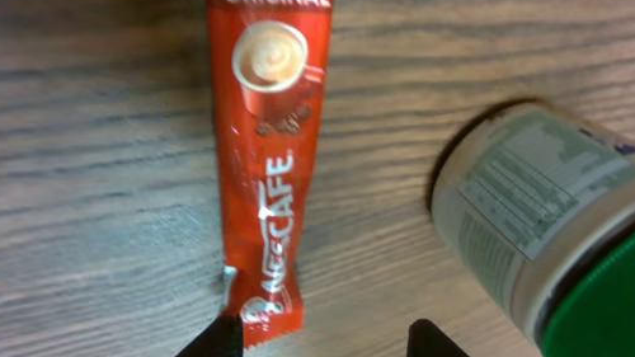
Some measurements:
pixel (x=363, y=226) camera distance: 6.1 in
camera-to-pixel (x=537, y=93) distance: 5.7 in
pixel (x=42, y=6) vs pixel (x=3, y=250) closest: Pixel (x=42, y=6)
pixel (x=99, y=22) depth (from camera): 3.6 in
pixel (x=274, y=79) distance from lens: 3.8 in
